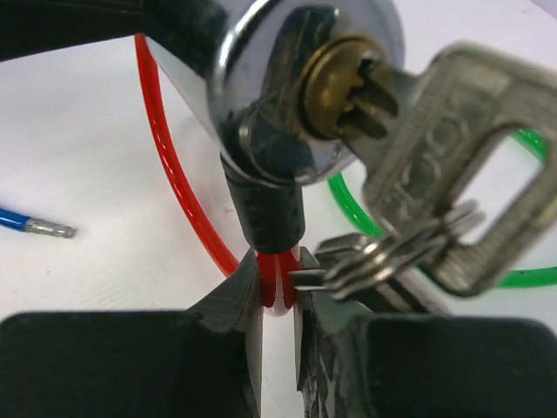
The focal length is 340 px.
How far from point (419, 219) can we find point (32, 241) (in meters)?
0.281

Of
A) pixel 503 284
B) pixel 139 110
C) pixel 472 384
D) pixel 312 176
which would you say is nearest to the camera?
pixel 472 384

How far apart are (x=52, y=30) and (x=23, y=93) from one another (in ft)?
0.934

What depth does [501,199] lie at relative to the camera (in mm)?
274

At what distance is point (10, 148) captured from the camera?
28.8 centimetres

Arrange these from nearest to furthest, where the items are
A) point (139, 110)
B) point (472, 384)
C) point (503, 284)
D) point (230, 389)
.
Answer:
1. point (472, 384)
2. point (230, 389)
3. point (503, 284)
4. point (139, 110)

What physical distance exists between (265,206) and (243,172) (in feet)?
0.044

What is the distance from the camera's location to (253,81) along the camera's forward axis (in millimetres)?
70

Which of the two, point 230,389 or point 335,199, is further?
point 335,199

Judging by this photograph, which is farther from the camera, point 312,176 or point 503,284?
point 503,284

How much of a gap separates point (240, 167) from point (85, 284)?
0.210 metres

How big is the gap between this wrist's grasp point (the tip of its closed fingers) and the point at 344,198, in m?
0.125

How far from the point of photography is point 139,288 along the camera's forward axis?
235mm

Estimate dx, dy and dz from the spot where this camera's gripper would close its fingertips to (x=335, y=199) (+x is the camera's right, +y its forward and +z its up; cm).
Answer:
(4.3, 12.1, 2.9)

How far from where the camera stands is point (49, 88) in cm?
32.1

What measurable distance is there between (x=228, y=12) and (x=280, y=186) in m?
0.040

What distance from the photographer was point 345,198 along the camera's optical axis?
0.260 meters

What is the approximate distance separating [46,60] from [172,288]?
279mm

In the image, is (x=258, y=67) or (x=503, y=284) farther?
(x=503, y=284)

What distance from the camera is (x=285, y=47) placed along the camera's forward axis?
6.8 centimetres

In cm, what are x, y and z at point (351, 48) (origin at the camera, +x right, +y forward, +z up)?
(1.4, 7.1, 3.4)

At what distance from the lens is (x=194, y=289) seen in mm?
236

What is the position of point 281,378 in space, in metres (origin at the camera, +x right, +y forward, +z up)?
(0.000, 0.211, -0.103)

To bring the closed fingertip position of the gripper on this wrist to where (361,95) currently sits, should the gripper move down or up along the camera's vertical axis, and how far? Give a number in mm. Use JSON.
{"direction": "up", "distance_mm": 44}

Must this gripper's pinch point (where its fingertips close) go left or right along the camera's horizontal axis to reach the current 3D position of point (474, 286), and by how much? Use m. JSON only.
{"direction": "right", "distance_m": 0.036}

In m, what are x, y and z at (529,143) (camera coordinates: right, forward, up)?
(0.216, 0.294, 0.061)

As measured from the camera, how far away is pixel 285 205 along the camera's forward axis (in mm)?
94
